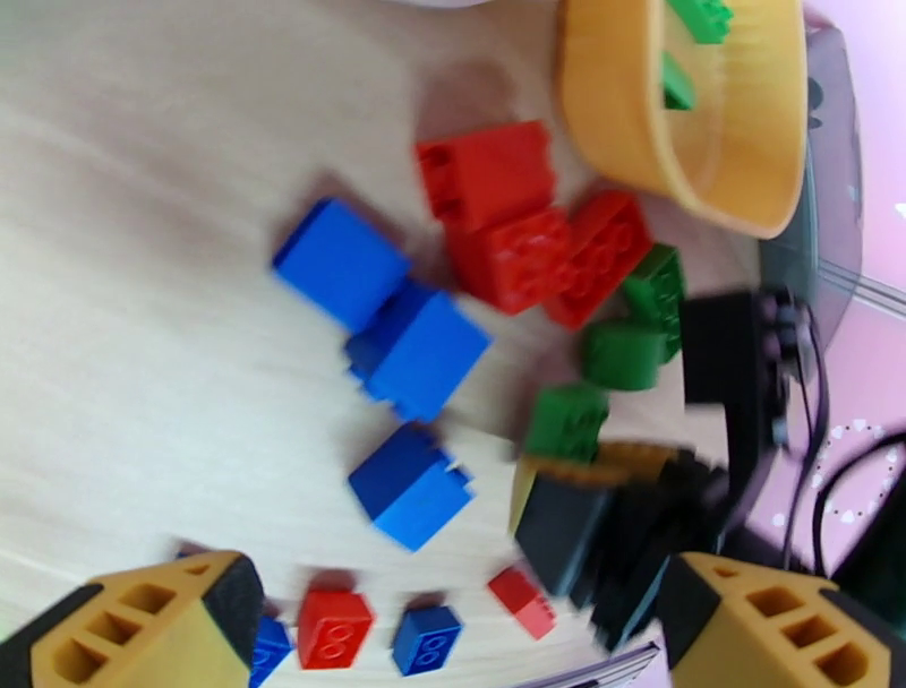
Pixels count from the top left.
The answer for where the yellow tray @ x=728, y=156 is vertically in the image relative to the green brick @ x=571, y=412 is up.
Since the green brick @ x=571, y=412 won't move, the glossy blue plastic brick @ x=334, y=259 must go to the right in the image to meet it.
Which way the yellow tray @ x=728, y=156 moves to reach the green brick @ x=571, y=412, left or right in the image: left.
